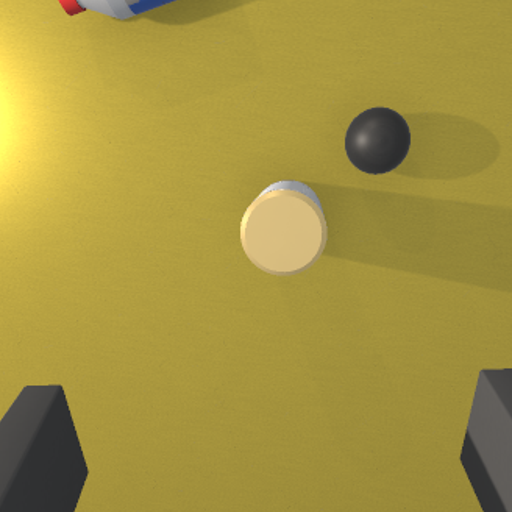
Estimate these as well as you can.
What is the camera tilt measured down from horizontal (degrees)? About 77 deg
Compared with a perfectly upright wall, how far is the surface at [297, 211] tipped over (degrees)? About 90 deg
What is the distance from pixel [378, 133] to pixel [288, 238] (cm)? About 12.4 cm
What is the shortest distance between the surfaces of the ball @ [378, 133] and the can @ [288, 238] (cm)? About 4.2 cm
